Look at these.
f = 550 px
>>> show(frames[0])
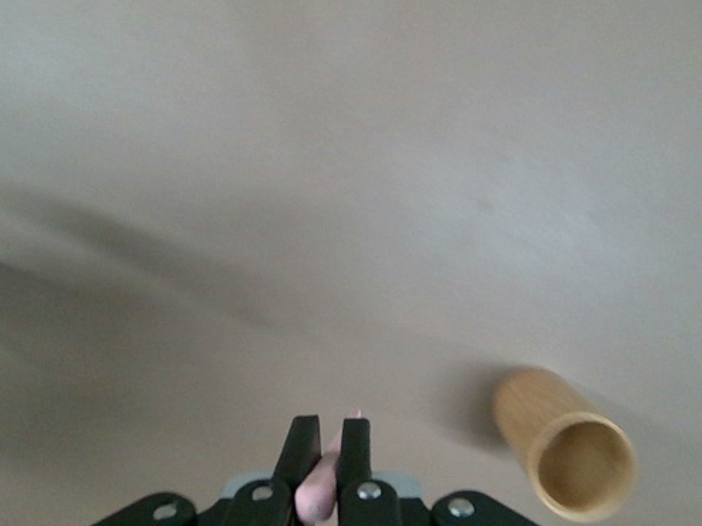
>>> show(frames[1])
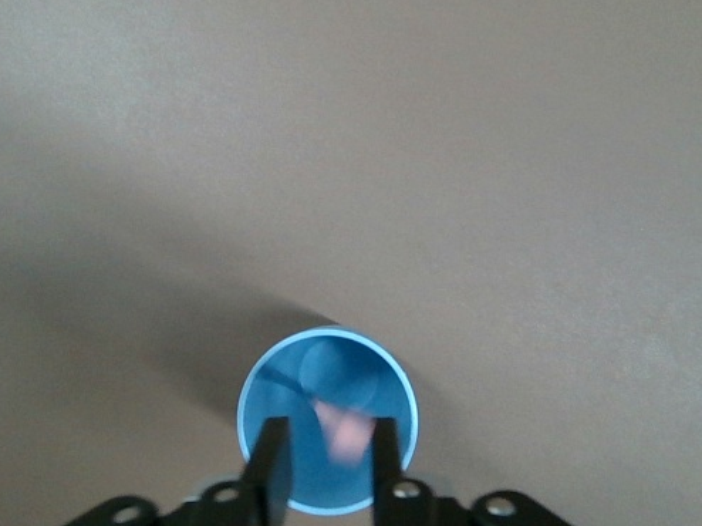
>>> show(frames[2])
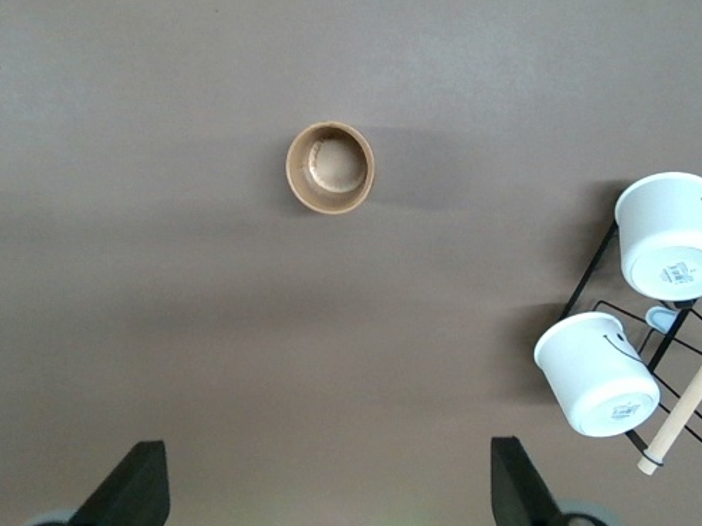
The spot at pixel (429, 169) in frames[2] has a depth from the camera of 59.8 cm.
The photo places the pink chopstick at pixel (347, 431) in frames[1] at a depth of 32.3 cm.
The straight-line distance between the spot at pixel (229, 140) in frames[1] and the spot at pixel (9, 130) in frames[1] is 14.1 cm.
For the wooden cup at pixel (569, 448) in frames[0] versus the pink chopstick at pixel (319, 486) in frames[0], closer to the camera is the pink chopstick.
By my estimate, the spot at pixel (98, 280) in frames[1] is 34.6 cm from the camera.
